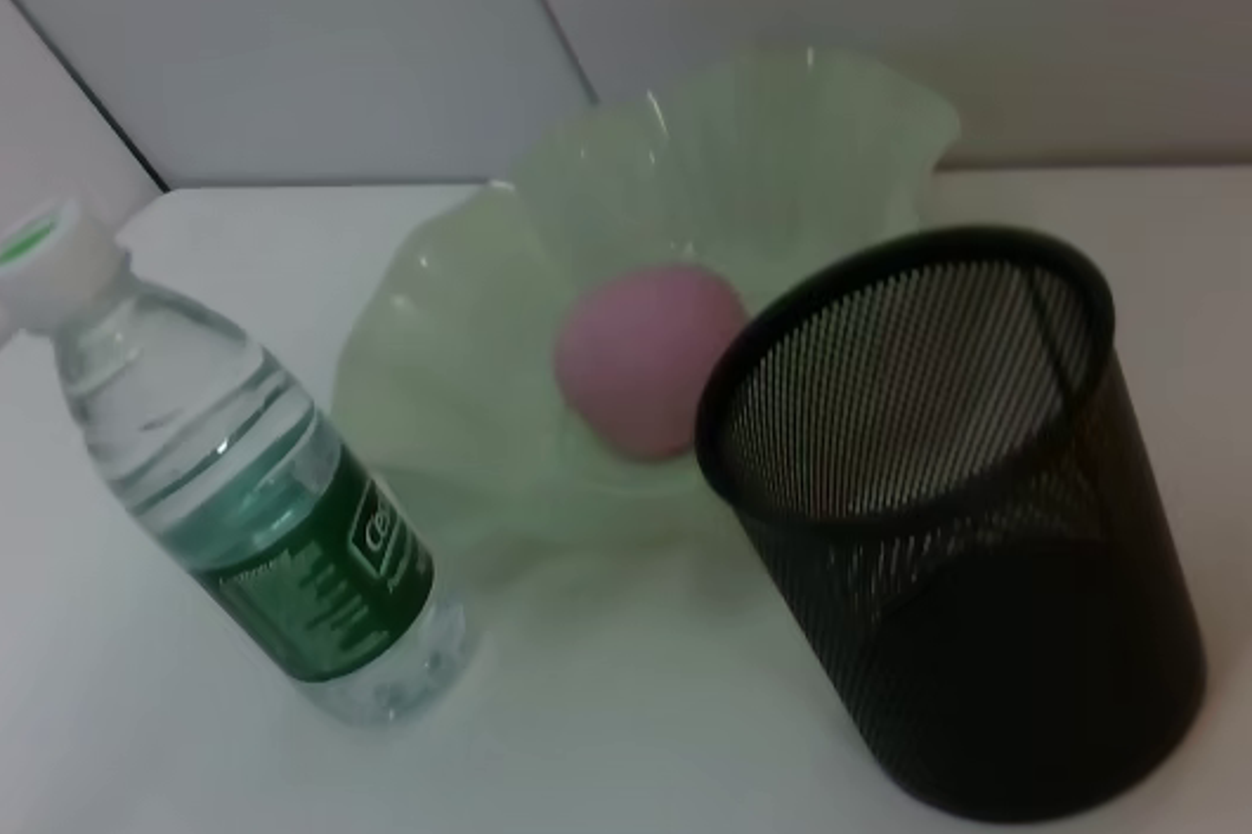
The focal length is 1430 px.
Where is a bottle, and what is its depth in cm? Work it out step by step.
Pixel: (206, 438)
Endpoints: (9, 236), (445, 686)
Size in the image = √((445 − 9)² + (686 − 236)²) = 627 px
Physical size ≈ 17.9 cm
Depth = focal length × physical size ÷ size in the image = 1430 × 17.9 ÷ 627 = 40.8 cm
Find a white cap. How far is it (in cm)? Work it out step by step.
Pixel: (60, 258)
Endpoints: (7, 310), (97, 219)
Size in the image = √((97 − 7)² + (310 − 219)²) = 128 px
Physical size ≈ 3.2 cm
Depth = focal length × physical size ÷ size in the image = 1430 × 3.2 ÷ 128 = 35.8 cm
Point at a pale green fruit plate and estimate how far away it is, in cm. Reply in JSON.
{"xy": [773, 164], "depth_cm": 49.8}
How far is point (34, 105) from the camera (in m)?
0.832
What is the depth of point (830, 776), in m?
0.353
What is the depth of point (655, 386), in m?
0.434
